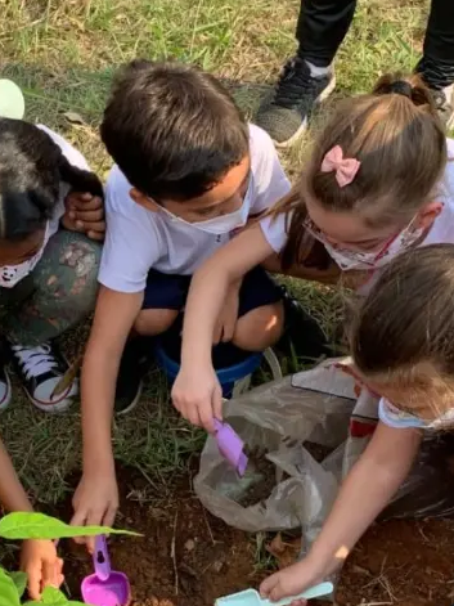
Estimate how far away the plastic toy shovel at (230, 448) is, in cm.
254.7
